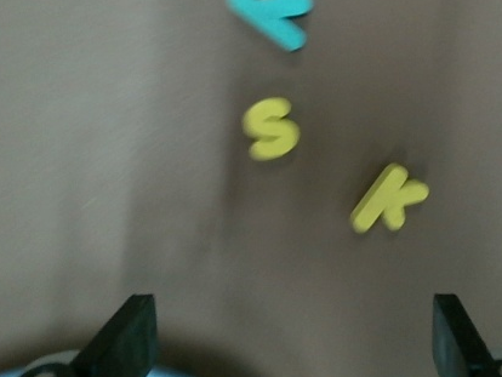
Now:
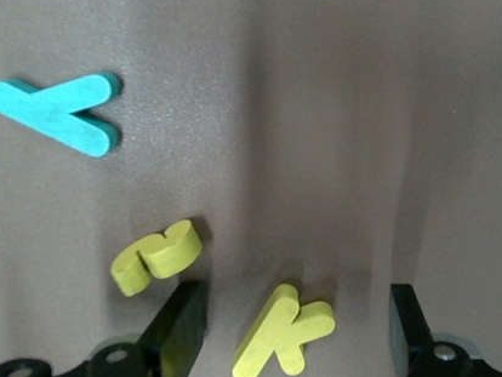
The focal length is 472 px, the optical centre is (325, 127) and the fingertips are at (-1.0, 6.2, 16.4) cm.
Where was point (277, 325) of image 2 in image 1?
[390, 189]
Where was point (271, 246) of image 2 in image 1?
[389, 133]
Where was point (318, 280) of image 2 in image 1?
[415, 164]
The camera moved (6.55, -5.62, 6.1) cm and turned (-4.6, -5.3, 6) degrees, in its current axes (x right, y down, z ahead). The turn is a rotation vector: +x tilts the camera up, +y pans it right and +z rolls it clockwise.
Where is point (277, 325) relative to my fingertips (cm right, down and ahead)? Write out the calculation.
In image 1: (390, 189)
Lens distortion: small
Corrected for the turn = (390, 189) rotated by (4.6, 5.3, -6) degrees = (439, 142)
Shift in y = 142 - 325 = -183 px
Pixels from centre = 142 - 127 = 15 px
Depth = (focal length · move down - pixels from centre · move ahead) / shift = (472 · (-5.62) - 15 · 6.1) / (-183) = (-2652.64 - 91.5) / (-183) = -2744.14 / (-183) = 15.0 cm
Right of the camera = (x - centre x) · depth / focal length = (277 - 325) · 15.0 / 472 = -1.5 cm
Down from the camera = (y - centre y) · depth / focal length = (325 - 127) · 15.0 / 472 = 6.3 cm
From the fingertips = (right, down, depth) - fingertips = (-1.5, 6.3, 15.0) - (-1.0, 6.2, 16.4) = (-0.5, 0.1, -1.4) cm
Would closing now pinch that exact spot? yes
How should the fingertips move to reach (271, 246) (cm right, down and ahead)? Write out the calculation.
In image 1: (389, 133)
Lens distortion: small
Corrected for the turn = (389, 133) rotated by (4.6, 5.3, -6) degrees = (433, 86)
Shift in x = 433 - 271 = 162 px
Pixels from centre = 433 - 325 = 108 px
Depth = (focal length · move right - pixels from centre · move ahead) / shift = (472 · 6.55 - 108 · 6.1) / 162 = (3091.6 - 658.8) / 162 = 2432.8 / 162 = 15.0 cm
Right of the camera = (x - centre x) · depth / focal length = (271 - 325) · 15.0 / 472 = -1.7 cm
Down from the camera = (y - centre y) · depth / focal length = (246 - 127) · 15.0 / 472 = 3.8 cm
From the fingertips = (right, down, depth) - fingertips = (-1.7, 3.8, 15.0) - (-1.0, 6.2, 16.4) = (-0.7, -2.4, -1.4) cm
Would closing now pinch that exact spot? no
